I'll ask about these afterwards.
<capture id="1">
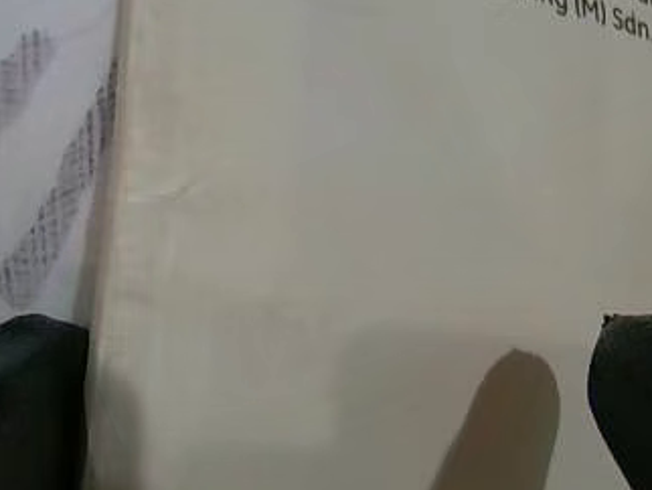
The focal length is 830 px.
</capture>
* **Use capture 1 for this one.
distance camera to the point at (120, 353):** 95 millimeters
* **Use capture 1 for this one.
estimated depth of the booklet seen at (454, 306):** 118 millimeters
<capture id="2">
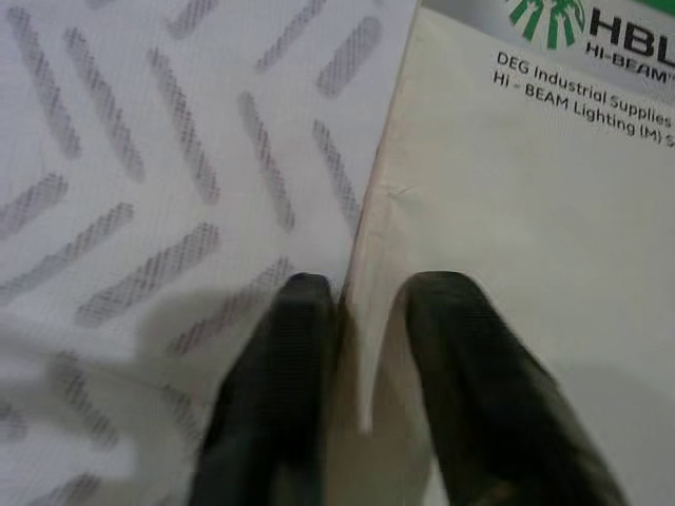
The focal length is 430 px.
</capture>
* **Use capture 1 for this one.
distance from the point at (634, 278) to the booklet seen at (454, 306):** 37 millimeters
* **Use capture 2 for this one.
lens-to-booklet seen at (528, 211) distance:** 117 millimeters
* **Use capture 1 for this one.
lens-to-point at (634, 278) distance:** 136 millimeters
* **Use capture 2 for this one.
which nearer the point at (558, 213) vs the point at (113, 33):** the point at (113, 33)
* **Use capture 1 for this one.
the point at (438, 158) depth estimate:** 121 millimeters
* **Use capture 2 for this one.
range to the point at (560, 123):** 119 millimeters
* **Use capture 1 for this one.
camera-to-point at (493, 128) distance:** 127 millimeters
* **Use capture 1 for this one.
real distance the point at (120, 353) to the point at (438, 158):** 54 millimeters
